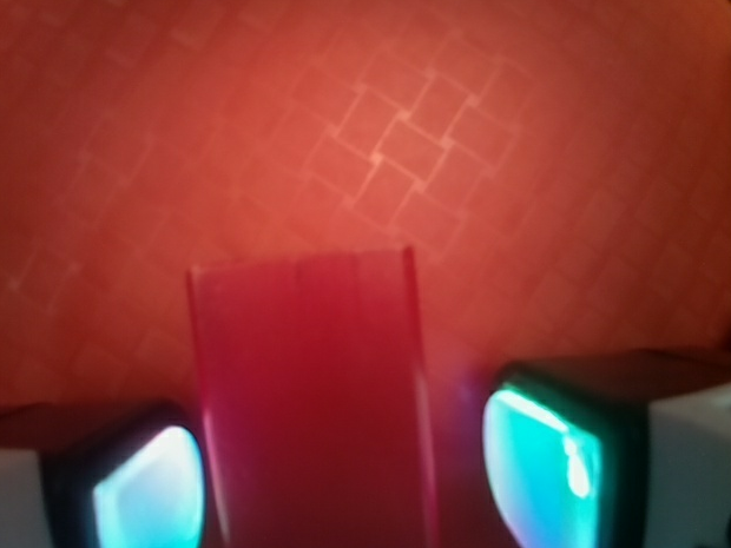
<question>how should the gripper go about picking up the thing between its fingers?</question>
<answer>keep one finger on each side of it, then close gently until both touch its long edges.</answer>
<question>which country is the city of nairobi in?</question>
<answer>nairobi is in kenya.</answer>
<question>How far back from the lens is the block near column 309, row 394?</question>
<answer>47 millimetres</answer>
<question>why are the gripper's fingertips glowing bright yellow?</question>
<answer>they're not yellow, they're glowing blue-green</answer>
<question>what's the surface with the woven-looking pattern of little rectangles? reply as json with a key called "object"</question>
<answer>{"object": "orange-red surface with a woven-look pattern"}</answer>
